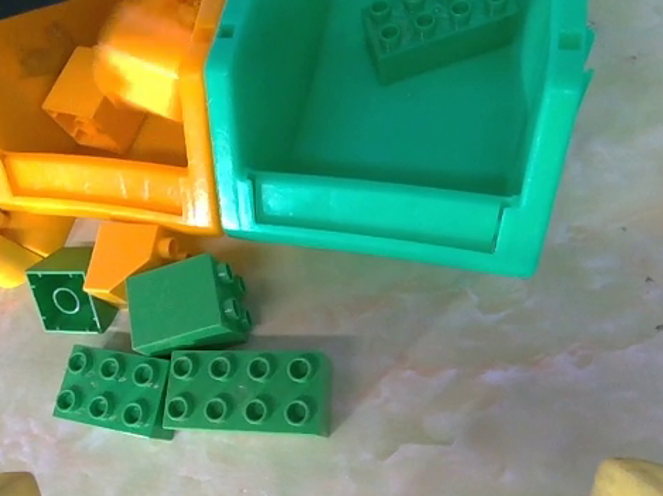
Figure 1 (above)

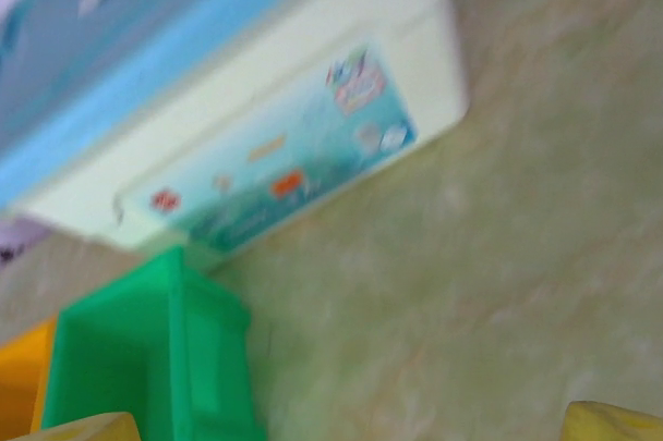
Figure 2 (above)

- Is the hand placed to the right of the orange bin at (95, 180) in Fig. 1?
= Yes.
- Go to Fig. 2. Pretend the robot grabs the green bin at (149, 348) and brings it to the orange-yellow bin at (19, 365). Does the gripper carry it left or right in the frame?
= left
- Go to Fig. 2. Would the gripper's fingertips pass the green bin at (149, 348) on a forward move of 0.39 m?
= Yes.
